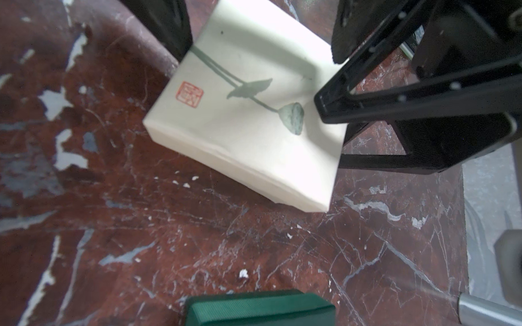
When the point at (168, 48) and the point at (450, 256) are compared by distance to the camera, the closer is the point at (168, 48).
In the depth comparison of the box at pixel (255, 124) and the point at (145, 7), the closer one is the point at (145, 7).
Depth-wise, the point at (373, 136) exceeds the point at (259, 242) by 89 mm.
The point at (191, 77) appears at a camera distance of 83 mm.
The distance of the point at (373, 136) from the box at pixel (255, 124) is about 189 mm.
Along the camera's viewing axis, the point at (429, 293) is 260 mm out.
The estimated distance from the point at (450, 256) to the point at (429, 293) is 103 mm.
